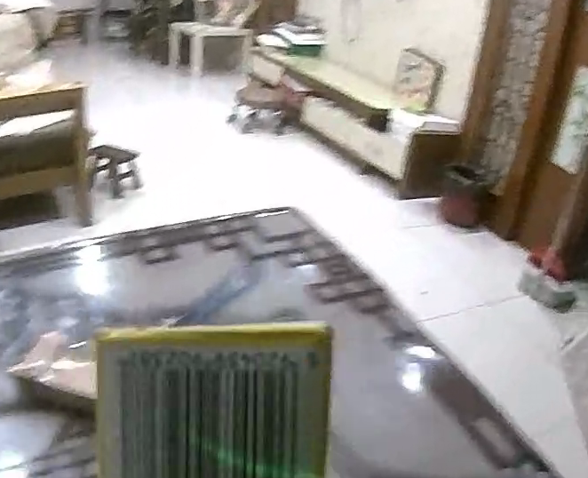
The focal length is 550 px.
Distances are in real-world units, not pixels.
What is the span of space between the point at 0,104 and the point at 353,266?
5.412 ft

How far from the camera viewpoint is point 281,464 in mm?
82

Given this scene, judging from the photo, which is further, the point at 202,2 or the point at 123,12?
the point at 123,12

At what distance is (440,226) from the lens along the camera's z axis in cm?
260.5

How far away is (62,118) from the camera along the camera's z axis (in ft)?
6.564

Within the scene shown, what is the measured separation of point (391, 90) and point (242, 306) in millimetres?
2962

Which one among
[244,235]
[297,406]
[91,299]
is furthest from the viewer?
[244,235]

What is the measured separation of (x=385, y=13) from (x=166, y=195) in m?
1.859

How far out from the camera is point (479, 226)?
2.700 metres

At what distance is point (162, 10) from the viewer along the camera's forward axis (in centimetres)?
487.1

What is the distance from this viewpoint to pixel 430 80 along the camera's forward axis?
2972 millimetres

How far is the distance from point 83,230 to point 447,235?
1.626 meters

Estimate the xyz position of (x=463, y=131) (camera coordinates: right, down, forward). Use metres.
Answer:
(0.890, -0.591, 2.760)

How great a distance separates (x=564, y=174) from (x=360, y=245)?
3.408 ft

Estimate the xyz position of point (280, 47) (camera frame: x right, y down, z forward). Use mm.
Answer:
(-64, -1412, 3854)

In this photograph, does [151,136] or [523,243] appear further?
[151,136]

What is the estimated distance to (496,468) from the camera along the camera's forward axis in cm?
41.0

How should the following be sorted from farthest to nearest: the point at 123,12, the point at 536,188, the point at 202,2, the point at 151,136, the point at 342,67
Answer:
the point at 123,12 > the point at 202,2 > the point at 342,67 > the point at 151,136 > the point at 536,188

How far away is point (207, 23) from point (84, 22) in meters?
1.765

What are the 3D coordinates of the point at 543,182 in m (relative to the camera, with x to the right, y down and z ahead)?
(1.184, -0.313, 2.419)

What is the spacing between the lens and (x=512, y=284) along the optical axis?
2239 mm

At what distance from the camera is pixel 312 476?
83 mm

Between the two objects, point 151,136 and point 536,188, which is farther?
point 151,136
